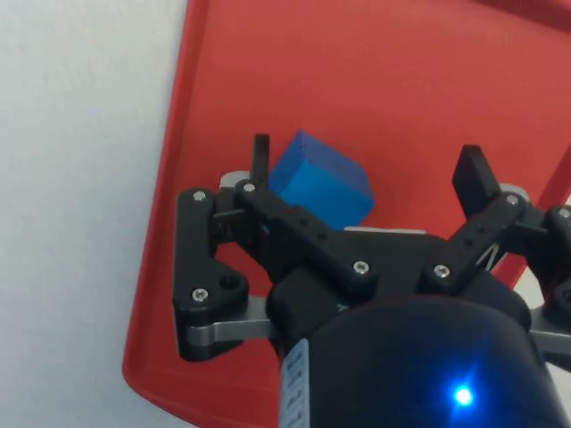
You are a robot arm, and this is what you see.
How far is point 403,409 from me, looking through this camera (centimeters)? 9.9 cm.
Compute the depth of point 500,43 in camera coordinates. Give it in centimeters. 31.1 cm.
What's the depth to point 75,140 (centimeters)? 33.5 cm.
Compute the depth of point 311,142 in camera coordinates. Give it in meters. 0.314 m.
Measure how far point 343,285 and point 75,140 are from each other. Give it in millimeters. 255 mm.
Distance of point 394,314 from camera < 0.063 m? No.
